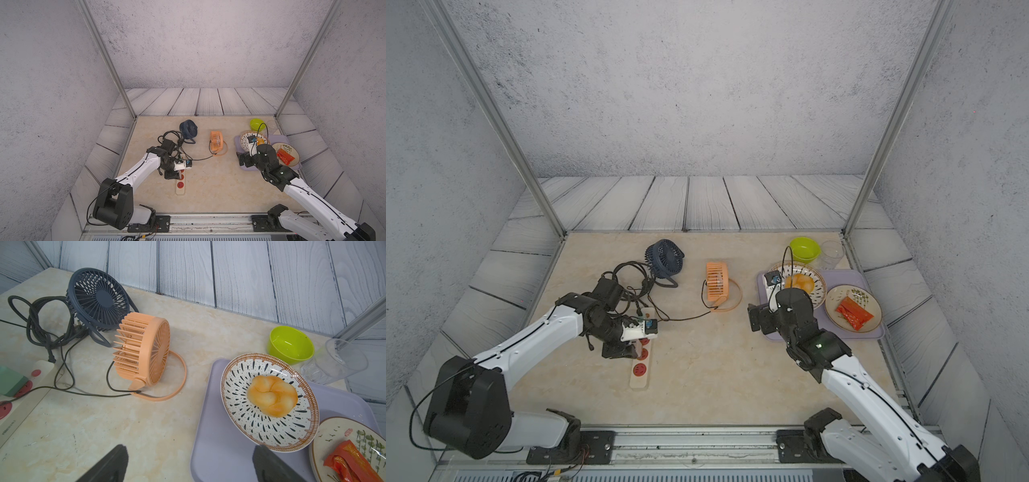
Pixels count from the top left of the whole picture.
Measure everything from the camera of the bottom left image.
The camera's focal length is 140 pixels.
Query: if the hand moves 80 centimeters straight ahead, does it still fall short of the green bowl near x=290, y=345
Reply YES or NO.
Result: NO.
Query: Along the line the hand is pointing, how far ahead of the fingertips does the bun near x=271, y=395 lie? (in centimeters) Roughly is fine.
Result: Roughly 16 centimeters.
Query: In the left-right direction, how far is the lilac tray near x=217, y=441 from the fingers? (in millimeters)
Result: 49 millimeters right.
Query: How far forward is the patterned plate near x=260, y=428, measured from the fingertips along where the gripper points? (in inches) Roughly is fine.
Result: Roughly 5 inches.
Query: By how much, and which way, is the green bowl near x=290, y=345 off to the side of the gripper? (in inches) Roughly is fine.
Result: 11 inches right.
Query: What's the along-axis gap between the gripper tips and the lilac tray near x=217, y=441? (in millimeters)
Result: Roughly 117 millimeters.
